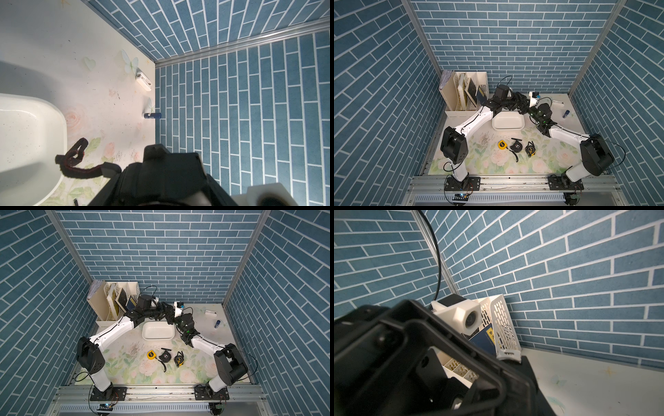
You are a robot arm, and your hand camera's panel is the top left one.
1. If I'm looking through this camera, how far away is the black tape measure @ column 161, row 176? [inches] Format: JSON
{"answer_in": 3.1}
2. Point column 133, row 43: how much farther than point column 83, row 40? [inches] Format: JSON
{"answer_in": 7.7}
3. Depth-wise, point column 128, row 170 or point column 81, row 82: which comes first? Format: JSON
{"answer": "point column 128, row 170"}
